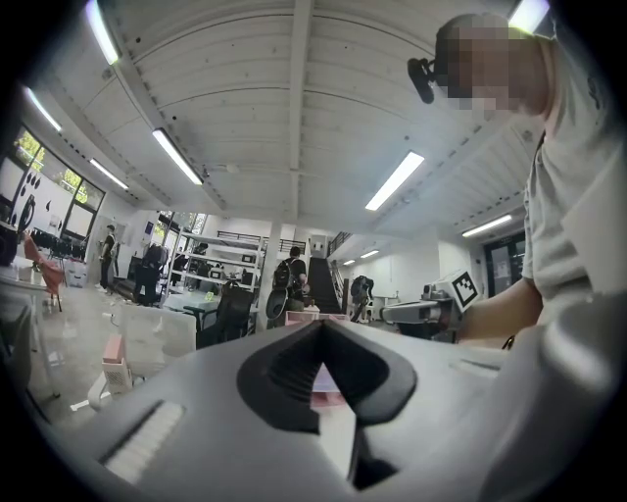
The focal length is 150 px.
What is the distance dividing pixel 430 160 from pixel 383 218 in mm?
1655

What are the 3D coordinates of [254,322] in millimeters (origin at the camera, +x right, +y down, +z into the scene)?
(-1244, 1486, 2720)

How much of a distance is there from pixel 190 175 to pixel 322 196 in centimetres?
233.2

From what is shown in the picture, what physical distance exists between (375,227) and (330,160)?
213.6 centimetres

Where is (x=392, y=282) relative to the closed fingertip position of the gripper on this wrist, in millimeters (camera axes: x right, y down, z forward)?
(2360, 977, 4080)

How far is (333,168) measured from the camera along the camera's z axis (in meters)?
2.04

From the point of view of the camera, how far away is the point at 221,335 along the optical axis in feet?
3.79

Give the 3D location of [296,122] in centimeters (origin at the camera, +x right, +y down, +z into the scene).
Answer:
(-19.1, -129.2, 122.1)

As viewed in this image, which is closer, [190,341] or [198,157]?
[190,341]

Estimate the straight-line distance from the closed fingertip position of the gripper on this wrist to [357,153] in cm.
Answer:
215.6

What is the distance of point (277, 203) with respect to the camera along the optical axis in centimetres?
317.9

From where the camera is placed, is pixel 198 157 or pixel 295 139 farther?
pixel 198 157

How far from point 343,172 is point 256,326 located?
10.748ft

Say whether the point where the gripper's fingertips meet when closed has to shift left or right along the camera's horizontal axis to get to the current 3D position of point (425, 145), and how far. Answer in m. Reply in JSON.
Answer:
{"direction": "right", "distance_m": 1.353}

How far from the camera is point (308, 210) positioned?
3343mm

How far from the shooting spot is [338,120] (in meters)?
1.31

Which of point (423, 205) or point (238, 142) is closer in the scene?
point (238, 142)

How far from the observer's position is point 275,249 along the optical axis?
3.24m

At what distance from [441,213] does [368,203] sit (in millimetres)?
1989

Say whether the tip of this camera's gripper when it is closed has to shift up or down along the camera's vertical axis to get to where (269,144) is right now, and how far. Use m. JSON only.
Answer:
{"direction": "up", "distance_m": 1.469}

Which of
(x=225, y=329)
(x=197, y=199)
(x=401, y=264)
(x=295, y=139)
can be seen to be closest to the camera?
(x=225, y=329)

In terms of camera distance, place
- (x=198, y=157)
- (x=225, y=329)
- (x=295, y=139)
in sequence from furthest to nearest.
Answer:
(x=198, y=157) > (x=295, y=139) > (x=225, y=329)

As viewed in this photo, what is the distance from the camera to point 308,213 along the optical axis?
11.416ft

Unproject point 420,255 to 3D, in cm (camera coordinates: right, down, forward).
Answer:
(267.2, 15.3, 328.8)

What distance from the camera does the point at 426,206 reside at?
250.7 cm

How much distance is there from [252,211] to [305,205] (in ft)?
4.50

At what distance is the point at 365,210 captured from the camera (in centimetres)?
303.6
